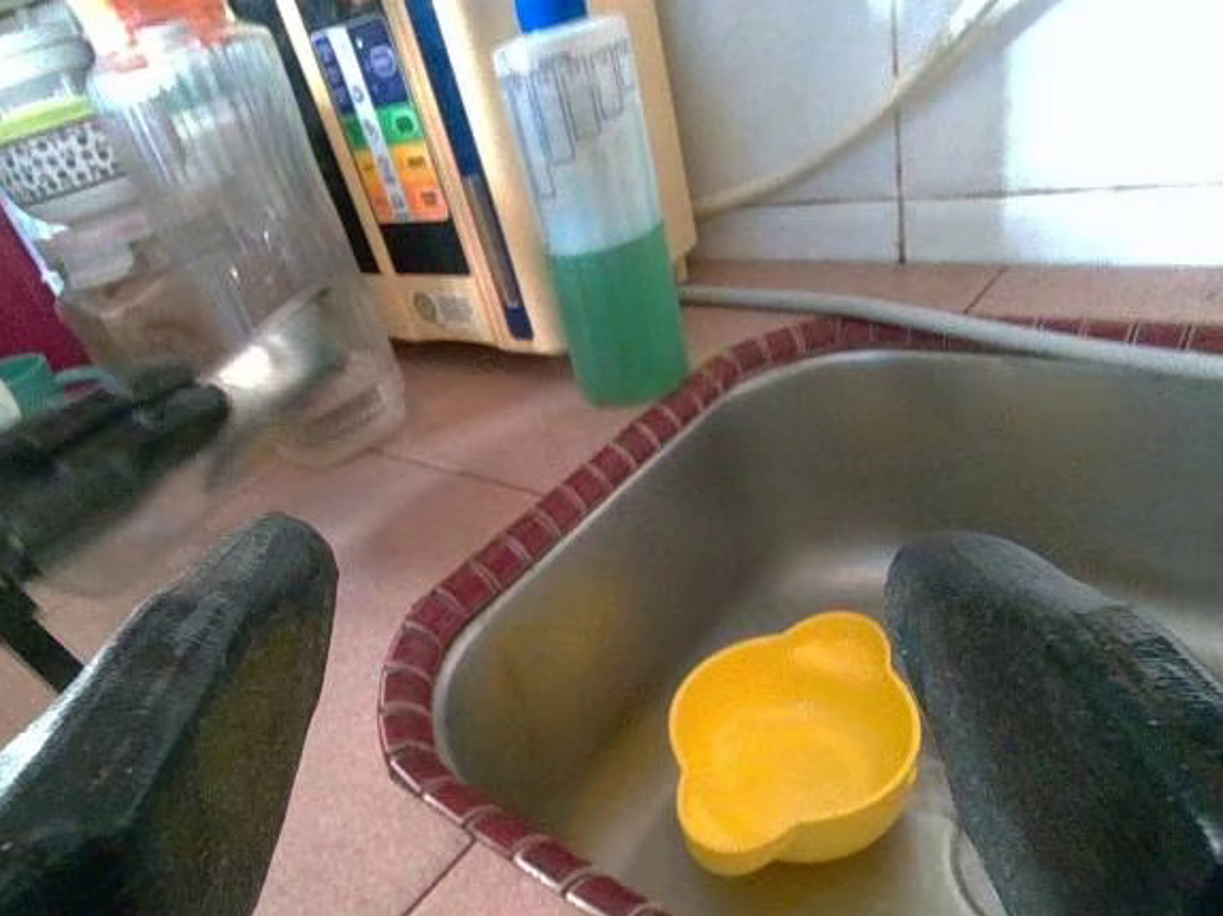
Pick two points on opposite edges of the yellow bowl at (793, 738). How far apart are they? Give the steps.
Real size ≈ 10.9 cm
Endpoints: (776, 634), (815, 862)
Apparent size = sqrt((815 - 776)^2 + (862 - 634)^2) = 231 px
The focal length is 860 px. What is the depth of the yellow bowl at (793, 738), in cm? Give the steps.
Depth = focal length * real size / apparent size = 860 * 10.9 / 231 = 40.6 cm
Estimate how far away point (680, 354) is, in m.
0.428
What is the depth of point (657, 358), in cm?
42.0
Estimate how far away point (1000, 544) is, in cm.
9.2
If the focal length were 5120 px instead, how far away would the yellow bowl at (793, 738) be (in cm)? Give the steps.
Depth = focal length * real size / apparent size = 5120 * 10.9 / 231 = 241.6 cm
